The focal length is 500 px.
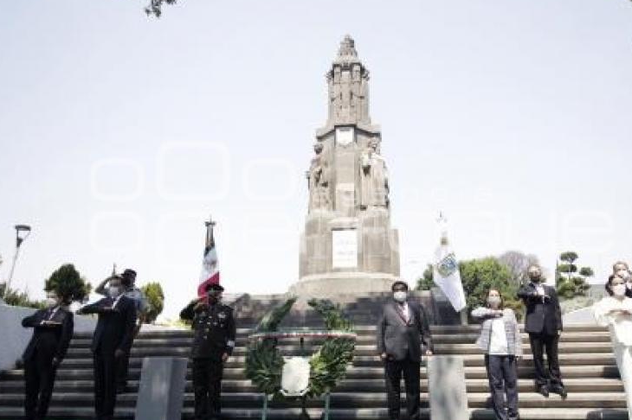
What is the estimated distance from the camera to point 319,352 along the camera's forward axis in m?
6.84

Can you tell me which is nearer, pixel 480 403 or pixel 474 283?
pixel 480 403

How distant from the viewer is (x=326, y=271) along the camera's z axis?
17427 millimetres

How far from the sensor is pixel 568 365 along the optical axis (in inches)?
337

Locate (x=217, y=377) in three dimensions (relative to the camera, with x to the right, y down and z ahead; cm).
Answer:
(-135, 231, 699)

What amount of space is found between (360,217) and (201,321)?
36.6ft

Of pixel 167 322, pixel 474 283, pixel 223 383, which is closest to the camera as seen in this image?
pixel 223 383

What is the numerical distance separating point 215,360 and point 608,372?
634 centimetres

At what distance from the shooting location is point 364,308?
1472cm

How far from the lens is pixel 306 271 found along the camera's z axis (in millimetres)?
17626

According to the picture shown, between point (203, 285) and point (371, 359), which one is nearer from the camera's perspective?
point (371, 359)

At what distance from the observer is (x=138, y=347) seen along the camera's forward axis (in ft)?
35.6

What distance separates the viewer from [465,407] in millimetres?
6254

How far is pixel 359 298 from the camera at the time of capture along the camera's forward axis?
1542 cm

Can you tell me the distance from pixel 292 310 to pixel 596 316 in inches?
368

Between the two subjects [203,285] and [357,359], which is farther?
[203,285]

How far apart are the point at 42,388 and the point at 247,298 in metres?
9.28

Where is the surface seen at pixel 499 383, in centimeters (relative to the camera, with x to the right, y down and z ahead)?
(244, 231, 660)

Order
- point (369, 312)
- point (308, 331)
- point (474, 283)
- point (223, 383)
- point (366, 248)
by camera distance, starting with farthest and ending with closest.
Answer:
point (474, 283) → point (366, 248) → point (369, 312) → point (223, 383) → point (308, 331)

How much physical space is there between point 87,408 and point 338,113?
14370 mm

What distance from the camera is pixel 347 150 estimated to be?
1910cm

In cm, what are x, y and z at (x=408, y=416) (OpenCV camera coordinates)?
(119, 266, 642)

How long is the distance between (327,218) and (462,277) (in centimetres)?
4618
